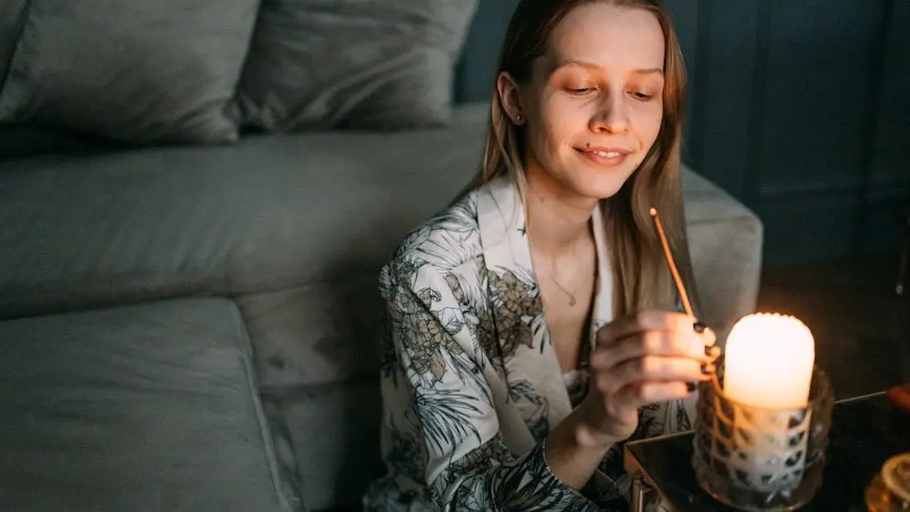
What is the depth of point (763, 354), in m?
0.675
